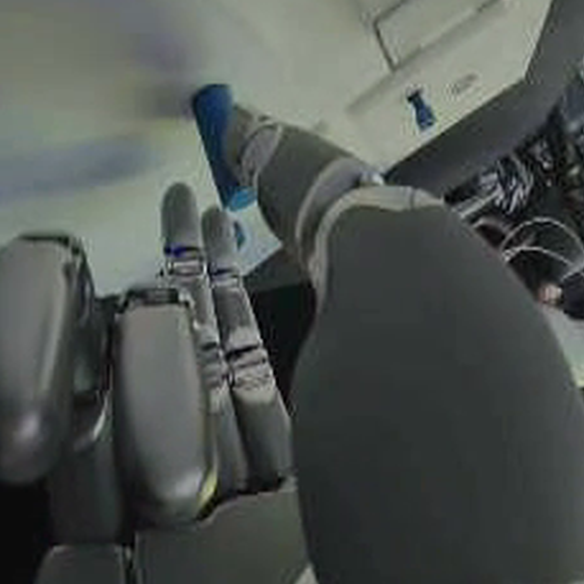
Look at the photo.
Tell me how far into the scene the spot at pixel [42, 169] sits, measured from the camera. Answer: The spot at pixel [42, 169] appears at a camera distance of 110 mm.
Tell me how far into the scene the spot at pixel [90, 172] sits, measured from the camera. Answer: The spot at pixel [90, 172] appears at a camera distance of 129 mm.
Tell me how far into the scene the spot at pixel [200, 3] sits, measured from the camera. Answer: The spot at pixel [200, 3] appears at a camera distance of 94 mm.
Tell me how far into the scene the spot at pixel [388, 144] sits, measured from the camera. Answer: The spot at pixel [388, 144] appears at a camera distance of 269 mm.
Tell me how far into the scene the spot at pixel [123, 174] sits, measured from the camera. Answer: The spot at pixel [123, 174] appears at a camera distance of 145 mm.
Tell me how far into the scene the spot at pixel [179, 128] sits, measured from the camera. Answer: The spot at pixel [179, 128] appears at a camera distance of 141 mm.
